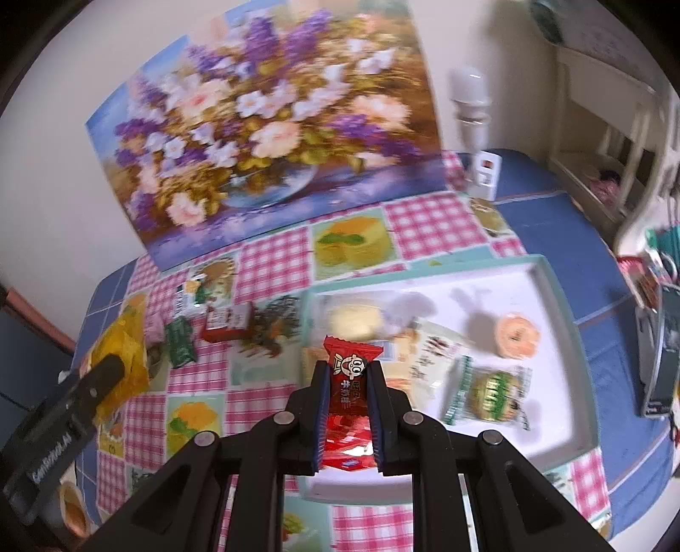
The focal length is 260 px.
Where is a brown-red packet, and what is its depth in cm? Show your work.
Position in the image: (348, 359)
Endpoints: (339, 413), (354, 342)
Apparent size = √((354 − 339)² + (413 − 342)²) = 73 px
True size ≈ 3.6 cm
Distance from the camera = focal length × true size / apparent size = 260 × 3.6 / 73 = 12.8 cm
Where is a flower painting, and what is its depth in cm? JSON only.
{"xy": [281, 114], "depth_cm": 30.3}
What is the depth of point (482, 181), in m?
0.334
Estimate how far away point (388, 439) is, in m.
0.073
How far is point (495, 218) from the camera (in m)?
0.334
